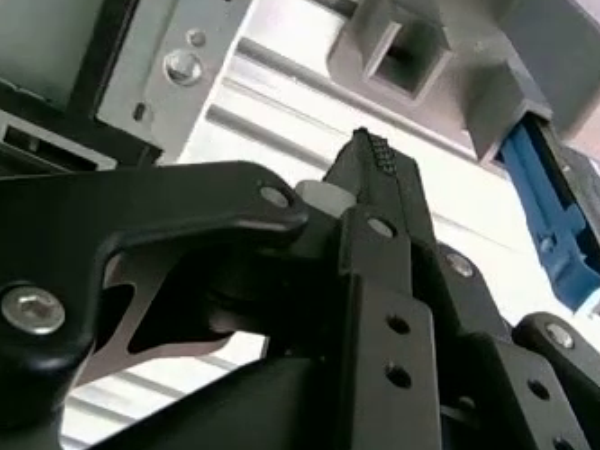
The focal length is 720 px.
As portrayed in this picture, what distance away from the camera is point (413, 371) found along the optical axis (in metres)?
0.088

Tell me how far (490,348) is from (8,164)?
0.152m

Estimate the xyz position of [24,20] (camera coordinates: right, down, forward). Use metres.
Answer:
(-0.073, -0.054, 0.191)

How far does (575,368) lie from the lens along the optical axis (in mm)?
111

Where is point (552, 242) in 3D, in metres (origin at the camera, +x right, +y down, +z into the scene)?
(0.090, 0.006, 0.251)

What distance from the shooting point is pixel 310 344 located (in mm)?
106

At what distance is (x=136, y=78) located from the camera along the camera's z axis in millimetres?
185

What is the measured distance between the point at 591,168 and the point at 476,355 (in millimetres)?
219

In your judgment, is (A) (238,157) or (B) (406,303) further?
(A) (238,157)

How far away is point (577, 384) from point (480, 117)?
25.3 cm

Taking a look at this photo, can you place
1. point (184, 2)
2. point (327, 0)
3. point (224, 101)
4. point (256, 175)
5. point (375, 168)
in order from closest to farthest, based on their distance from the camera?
point (256, 175) → point (375, 168) → point (184, 2) → point (327, 0) → point (224, 101)

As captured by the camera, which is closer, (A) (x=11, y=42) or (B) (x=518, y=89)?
(A) (x=11, y=42)

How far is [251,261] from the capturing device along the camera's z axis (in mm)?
111

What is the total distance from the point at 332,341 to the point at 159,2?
0.372 ft

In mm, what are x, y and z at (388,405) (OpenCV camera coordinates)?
(10, 20, 80)

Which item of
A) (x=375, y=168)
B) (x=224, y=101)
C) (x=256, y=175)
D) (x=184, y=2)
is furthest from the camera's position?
(x=224, y=101)

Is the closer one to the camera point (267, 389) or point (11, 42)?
point (267, 389)

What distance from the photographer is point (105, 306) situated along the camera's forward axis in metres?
0.100

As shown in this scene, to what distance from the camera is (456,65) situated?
1.130 ft

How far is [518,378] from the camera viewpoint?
0.314 ft

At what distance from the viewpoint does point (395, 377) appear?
89 mm

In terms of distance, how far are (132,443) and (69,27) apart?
5.84 inches

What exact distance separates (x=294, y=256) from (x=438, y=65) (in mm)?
214
